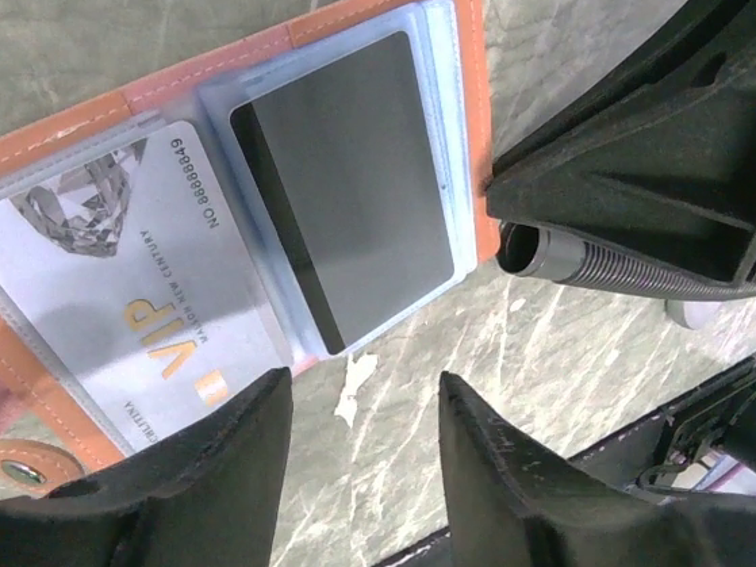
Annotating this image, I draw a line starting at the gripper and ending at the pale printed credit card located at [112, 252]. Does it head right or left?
left
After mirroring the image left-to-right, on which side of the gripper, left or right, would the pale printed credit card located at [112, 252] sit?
right
